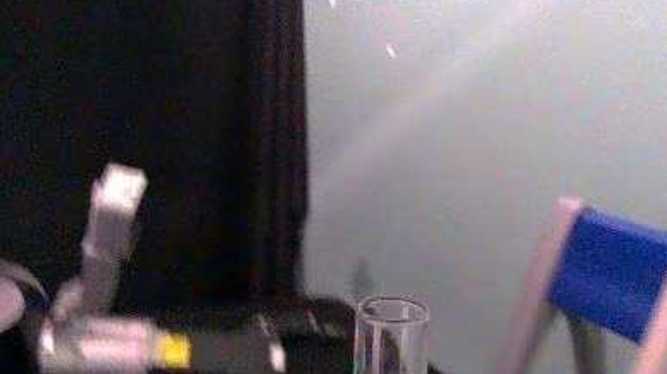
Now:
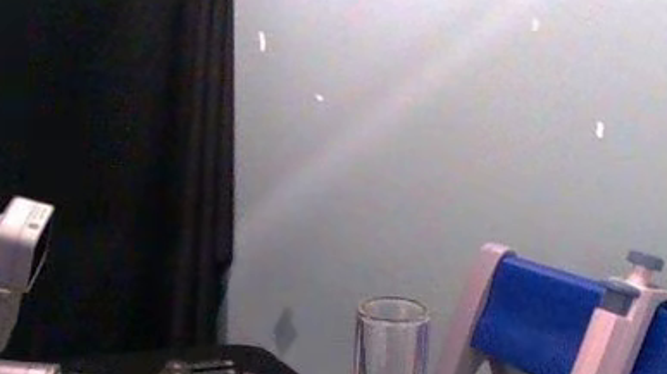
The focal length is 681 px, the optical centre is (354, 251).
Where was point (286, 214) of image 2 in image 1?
[360, 168]
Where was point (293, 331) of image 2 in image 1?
[370, 281]
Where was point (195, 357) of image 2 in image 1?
[279, 312]
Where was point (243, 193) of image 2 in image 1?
[317, 148]
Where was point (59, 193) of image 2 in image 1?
[144, 156]
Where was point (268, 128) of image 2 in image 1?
[339, 82]
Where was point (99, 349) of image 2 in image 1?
[185, 301]
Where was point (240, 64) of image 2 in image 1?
[310, 18]
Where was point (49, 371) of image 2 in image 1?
[147, 327]
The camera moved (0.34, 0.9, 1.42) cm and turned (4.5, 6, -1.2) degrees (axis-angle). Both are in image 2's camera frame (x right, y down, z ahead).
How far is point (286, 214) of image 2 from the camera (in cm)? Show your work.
Match in image 1: (360, 168)
Lens distortion: small
Without the rotation = (360, 168) rotated by (-4.5, -6, 1.2) degrees = (290, 221)
Disparity in y = 221 - 214 = 7 px, too small to triangulate
Estimated depth ~ 95.8 cm
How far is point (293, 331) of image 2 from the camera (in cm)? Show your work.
Match in image 1: (370, 281)
Lens distortion: small
Without the rotation = (370, 281) rotated by (-4.5, -6, 1.2) degrees = (297, 335)
Disparity in x = 297 - 293 = 4 px, too small to triangulate
Estimated depth ~ 95.7 cm
